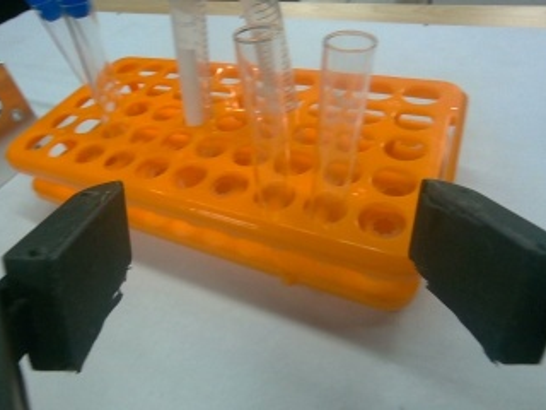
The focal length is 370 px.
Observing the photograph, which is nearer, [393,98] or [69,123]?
[393,98]

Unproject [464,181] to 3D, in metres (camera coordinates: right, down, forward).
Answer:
(0.110, -0.013, 0.222)

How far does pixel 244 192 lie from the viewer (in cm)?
16.7

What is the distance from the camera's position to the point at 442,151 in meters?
0.17

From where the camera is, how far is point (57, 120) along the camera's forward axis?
0.23m

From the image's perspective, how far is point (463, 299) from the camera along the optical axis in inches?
3.38

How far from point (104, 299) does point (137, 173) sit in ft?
0.38

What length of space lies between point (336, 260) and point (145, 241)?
0.400 ft

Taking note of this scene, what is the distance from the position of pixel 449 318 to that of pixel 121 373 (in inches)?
5.84

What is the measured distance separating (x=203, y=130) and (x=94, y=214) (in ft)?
0.43

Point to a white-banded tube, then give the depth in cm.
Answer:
[191,65], 18.1 cm

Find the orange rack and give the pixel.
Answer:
(224, 183)

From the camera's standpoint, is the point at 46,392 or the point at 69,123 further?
the point at 69,123

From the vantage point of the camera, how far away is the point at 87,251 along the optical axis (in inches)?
2.87

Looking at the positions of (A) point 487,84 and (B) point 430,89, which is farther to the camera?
(A) point 487,84

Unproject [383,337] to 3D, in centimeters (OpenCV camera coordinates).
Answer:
(4.7, 5.7, 16.5)

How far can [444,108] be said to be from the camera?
0.19 metres

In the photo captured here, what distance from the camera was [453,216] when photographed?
8.6 cm

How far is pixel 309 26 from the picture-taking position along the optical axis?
0.39 meters
